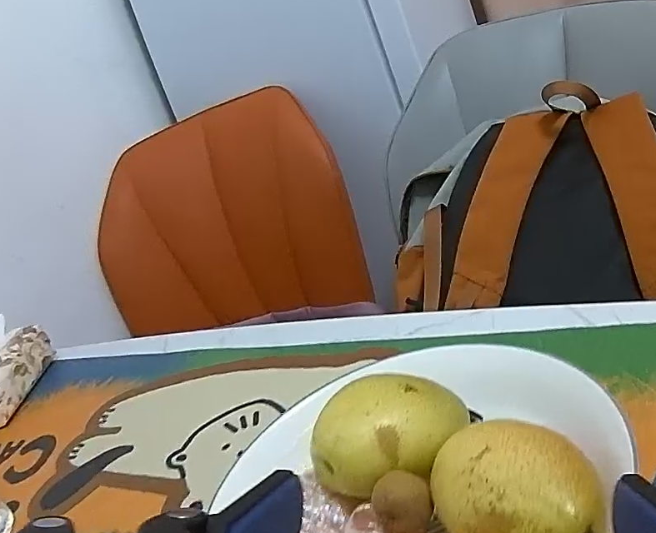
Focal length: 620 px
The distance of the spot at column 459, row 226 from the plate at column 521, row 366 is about 15.2 in.
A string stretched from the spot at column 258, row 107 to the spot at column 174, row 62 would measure 9.8 in.
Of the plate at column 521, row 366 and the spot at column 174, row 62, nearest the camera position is the plate at column 521, row 366.
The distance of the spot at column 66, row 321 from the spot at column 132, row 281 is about 5.7 in.
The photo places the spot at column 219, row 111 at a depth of 44.9 in.
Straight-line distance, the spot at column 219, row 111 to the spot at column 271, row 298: 14.4 in.
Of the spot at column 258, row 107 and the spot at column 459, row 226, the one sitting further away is the spot at column 258, row 107.
